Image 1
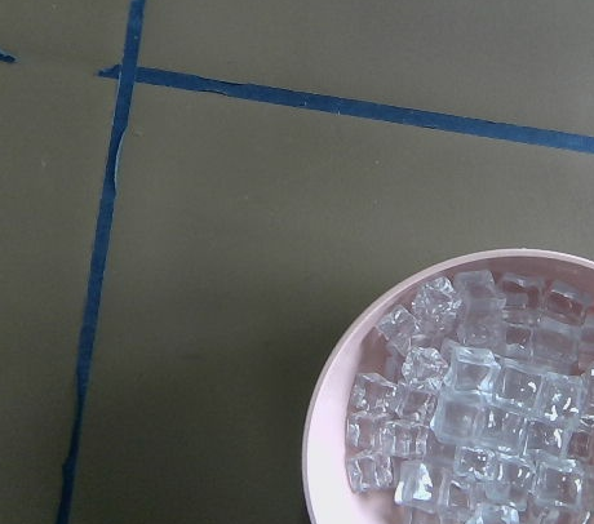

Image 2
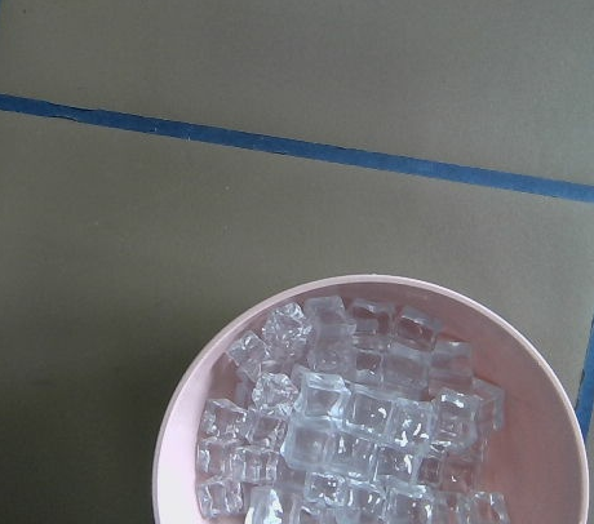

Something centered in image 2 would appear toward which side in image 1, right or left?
Right
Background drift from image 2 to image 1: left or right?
Right
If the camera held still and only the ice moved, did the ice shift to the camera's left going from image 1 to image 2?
Yes
